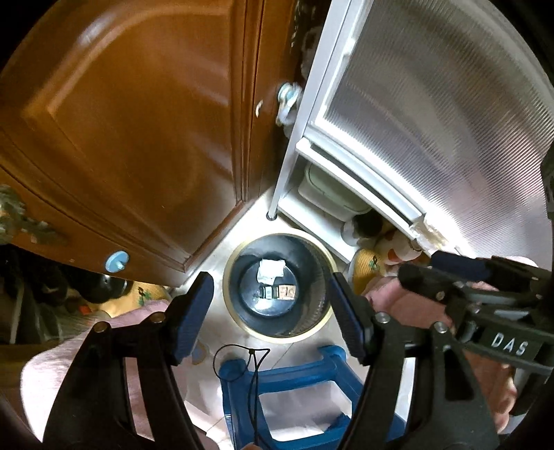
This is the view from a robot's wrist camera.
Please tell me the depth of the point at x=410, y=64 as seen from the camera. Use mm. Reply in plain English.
The distance between the camera and the point at x=410, y=64 comes out to 140mm.
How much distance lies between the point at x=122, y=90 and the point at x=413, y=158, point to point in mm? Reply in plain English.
Measured in 3D, the distance from the point at x=122, y=90 to the point at x=413, y=158 is 317mm.
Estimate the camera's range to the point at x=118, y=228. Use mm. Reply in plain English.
The point at x=118, y=228 is at a depth of 192mm.
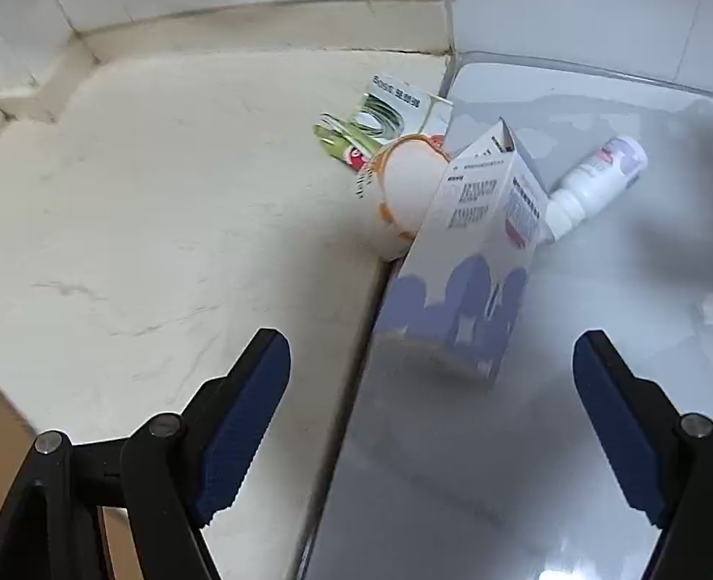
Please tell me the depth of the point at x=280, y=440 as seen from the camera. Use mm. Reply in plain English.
The distance between the camera and the point at x=280, y=440 comes out to 218mm.
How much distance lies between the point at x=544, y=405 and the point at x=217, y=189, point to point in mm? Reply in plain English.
Measured in 3D, the distance from the point at x=544, y=405 to the point at x=217, y=189 is 238mm.
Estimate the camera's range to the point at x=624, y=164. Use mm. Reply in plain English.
The point at x=624, y=164 is at a depth of 199mm.
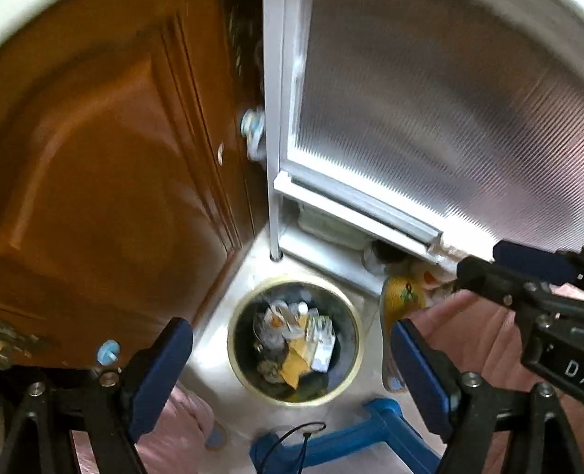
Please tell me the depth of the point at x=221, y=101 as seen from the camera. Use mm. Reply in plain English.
The distance between the camera and the point at x=221, y=101 comes out to 301mm.
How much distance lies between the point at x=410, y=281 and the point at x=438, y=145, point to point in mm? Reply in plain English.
Measured in 3D, the distance from the point at x=410, y=281 to the point at x=438, y=145 is 393mm.
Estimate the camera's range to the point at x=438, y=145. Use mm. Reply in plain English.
The point at x=438, y=145 is at a depth of 234mm.
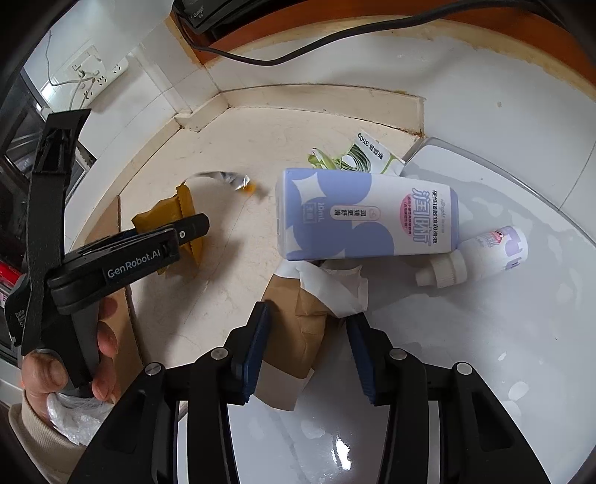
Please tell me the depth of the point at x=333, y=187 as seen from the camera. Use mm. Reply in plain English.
The distance between the camera and the point at x=333, y=187 comes out to 83mm.
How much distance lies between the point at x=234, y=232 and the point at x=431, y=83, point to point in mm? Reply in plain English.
Measured in 3D, the distance from the point at x=234, y=232 to the point at x=431, y=83 is 207mm.
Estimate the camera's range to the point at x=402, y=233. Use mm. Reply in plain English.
The point at x=402, y=233 is at a depth of 90mm.
